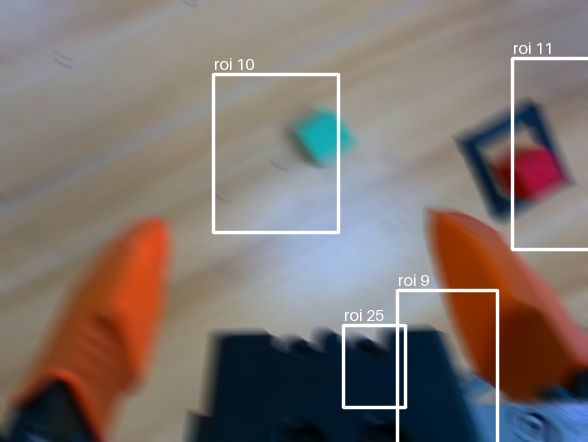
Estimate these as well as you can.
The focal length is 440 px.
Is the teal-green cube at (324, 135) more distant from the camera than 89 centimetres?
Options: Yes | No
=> No
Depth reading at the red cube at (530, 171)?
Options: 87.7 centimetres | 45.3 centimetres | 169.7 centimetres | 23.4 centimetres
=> 45.3 centimetres
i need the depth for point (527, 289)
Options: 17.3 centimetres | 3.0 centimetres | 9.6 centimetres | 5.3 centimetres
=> 9.6 centimetres
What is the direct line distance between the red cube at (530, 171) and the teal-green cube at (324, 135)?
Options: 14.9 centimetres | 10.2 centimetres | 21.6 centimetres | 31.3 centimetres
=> 21.6 centimetres
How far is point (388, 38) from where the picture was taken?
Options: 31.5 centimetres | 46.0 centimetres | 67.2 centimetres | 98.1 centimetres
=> 46.0 centimetres
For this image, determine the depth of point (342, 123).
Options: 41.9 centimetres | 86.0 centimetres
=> 41.9 centimetres
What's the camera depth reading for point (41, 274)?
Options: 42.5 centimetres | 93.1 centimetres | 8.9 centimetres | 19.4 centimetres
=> 42.5 centimetres
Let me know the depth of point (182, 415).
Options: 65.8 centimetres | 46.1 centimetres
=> 46.1 centimetres
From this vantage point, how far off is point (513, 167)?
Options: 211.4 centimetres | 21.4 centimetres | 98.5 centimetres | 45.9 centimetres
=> 45.9 centimetres
